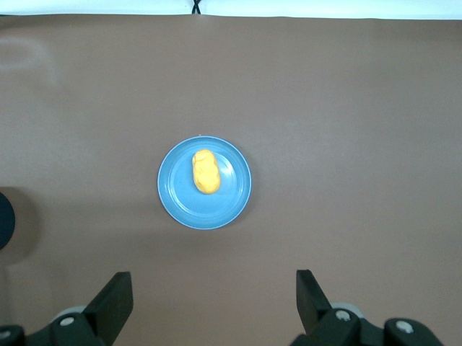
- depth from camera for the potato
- roughly 567 millimetres
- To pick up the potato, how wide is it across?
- roughly 55 millimetres
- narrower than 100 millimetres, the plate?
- no
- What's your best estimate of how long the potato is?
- roughly 94 millimetres
